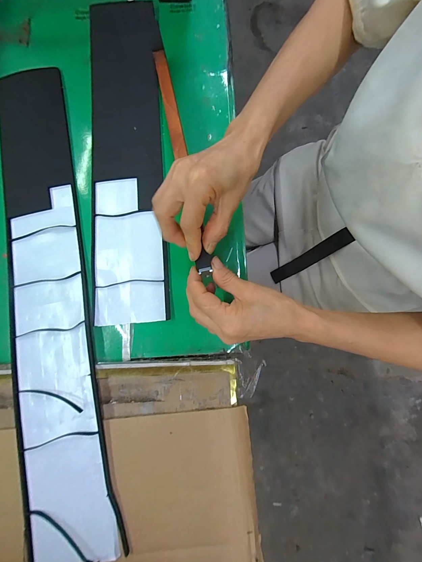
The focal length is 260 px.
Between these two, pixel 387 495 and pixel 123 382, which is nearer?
pixel 123 382

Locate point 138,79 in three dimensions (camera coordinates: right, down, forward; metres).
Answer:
(-0.100, -0.278, 0.353)

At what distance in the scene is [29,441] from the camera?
0.305 metres

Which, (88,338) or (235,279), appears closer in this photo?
(235,279)

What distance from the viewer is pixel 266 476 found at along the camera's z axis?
893 mm

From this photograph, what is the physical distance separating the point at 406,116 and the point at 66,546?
51.1 cm

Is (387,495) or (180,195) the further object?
(387,495)

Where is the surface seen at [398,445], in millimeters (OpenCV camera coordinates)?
(664, 583, 886)

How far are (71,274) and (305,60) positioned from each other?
348 mm

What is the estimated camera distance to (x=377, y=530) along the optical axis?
85.7 centimetres

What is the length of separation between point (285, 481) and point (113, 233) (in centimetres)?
100.7

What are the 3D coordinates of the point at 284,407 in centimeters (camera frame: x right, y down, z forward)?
(26.7, 45.8, 92.6)

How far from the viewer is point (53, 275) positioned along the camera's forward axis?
1.111 ft

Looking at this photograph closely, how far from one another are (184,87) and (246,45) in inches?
44.44

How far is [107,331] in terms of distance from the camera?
327 mm

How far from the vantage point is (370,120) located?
0.194m

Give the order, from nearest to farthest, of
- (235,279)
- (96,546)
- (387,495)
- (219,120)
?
(235,279), (96,546), (219,120), (387,495)

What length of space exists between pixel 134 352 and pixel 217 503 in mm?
190

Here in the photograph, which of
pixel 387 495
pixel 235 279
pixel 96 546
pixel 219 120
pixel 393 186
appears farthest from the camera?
pixel 387 495

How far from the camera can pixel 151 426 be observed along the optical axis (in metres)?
0.305

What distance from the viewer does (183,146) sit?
0.302 m

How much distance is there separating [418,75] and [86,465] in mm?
461

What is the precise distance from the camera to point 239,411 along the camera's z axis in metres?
0.303
